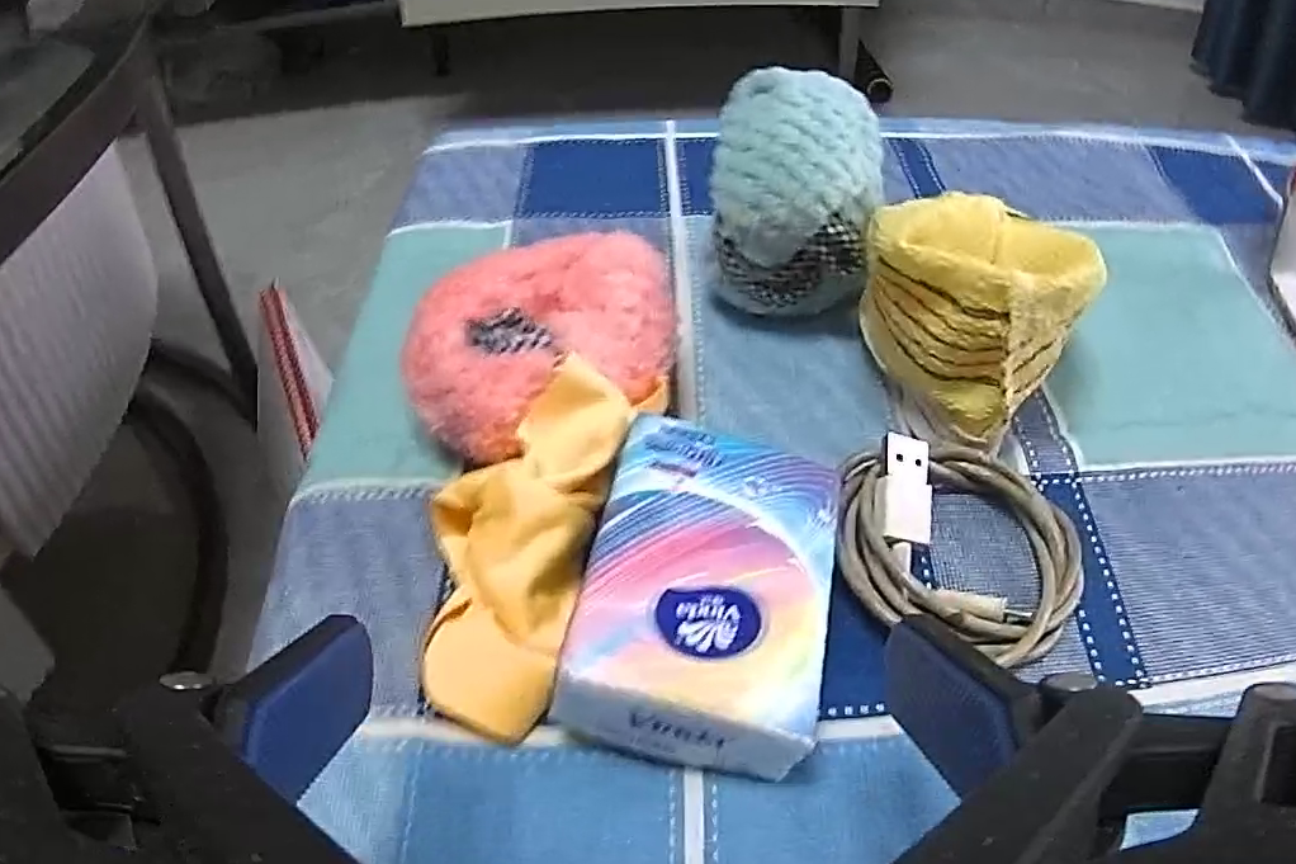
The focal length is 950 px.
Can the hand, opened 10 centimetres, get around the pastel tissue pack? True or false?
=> True.
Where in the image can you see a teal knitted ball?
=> (795, 183)
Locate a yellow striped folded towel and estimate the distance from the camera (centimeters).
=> (979, 310), 23 centimetres
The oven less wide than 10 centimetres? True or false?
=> No oven in this image.
